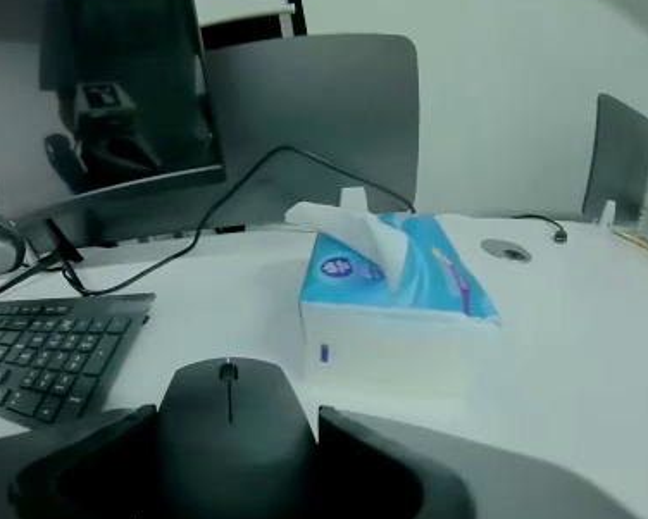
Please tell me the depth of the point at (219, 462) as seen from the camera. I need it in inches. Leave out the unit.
2.7
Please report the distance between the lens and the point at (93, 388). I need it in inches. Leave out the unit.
4.2
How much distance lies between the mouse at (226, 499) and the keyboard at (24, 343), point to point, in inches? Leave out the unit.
8.8
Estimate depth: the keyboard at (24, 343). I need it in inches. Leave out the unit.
4.6
